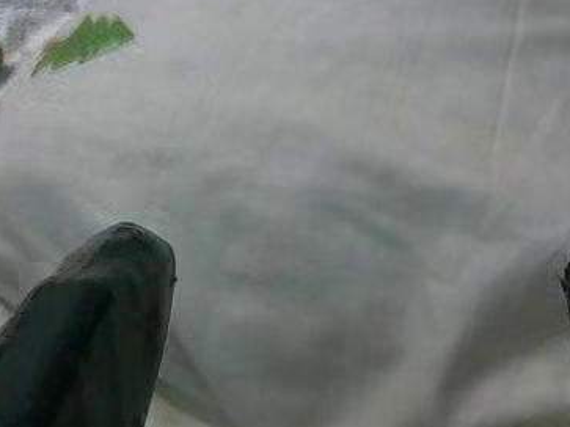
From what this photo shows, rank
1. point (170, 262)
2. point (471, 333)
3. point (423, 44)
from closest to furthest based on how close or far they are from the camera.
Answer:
point (170, 262)
point (471, 333)
point (423, 44)

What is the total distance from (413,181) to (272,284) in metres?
0.057

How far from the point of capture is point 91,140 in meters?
0.231

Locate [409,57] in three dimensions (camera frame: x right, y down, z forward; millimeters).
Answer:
(45, -57, 232)

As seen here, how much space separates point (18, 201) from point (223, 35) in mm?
98

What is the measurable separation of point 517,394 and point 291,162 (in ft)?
0.349

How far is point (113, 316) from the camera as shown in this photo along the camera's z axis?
0.074 meters

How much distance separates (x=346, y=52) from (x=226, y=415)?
0.457 ft

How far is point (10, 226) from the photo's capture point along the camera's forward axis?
246 millimetres

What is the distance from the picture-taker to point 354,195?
0.207 metres

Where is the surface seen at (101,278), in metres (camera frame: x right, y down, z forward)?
(-0.021, 0.008, 0.076)

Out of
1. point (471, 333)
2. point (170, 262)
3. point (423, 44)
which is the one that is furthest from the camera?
point (423, 44)

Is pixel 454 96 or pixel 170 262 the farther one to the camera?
pixel 454 96

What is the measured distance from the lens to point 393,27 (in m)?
0.241

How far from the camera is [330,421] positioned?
220 mm

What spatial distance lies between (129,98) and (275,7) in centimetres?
6.7

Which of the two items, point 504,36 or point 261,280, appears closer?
point 261,280

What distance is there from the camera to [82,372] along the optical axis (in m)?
0.064

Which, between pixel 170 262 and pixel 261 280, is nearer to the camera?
pixel 170 262

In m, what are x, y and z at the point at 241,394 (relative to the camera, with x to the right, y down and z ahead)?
(-0.015, 0.064, 0.225)

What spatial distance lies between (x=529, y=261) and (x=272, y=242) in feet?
0.270

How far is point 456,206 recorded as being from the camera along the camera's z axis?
0.664ft

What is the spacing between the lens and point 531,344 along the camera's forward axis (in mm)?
202
